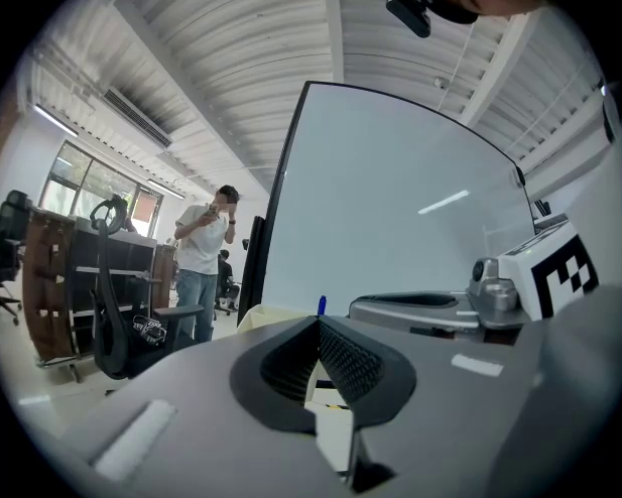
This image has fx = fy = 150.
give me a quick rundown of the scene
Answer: It's a fisheye view from a gripper in a bright office with a white beamed ceiling. A large pale panel stands right behind the gripper, and desks and windows are off to the left. Someone in a white T-shirt and jeans is standing in the background, with another person in dark clothing behind them.
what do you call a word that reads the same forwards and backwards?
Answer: It's called a palindrome.
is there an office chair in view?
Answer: Yes, there's a black office chair on the left side of the room.
Report the point-to-point distance between the point at pixel (321, 304) and the surface at (256, 184). In metres, please. Answer in a sentence.
Answer: That's roughly 3.46 m.
Which of these two is further from the camera: the point at pixel (321, 304), the surface at (332, 154)? Answer in a sentence.
Answer: The surface at (332, 154), it's more distant.
distance from camera to the surface at (272, 144)? In metres, please. Tell me briefly.
Answer: Approximately 2.10 m.
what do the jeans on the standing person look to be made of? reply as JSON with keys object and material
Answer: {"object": "jeans", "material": "denim"}
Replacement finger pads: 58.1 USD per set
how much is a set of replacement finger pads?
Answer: 58.1 USD per set
Tell me the distance between the camera and the surface at (207, 146). In metres, please. Tell me briefly.
Answer: About 2.08 m.
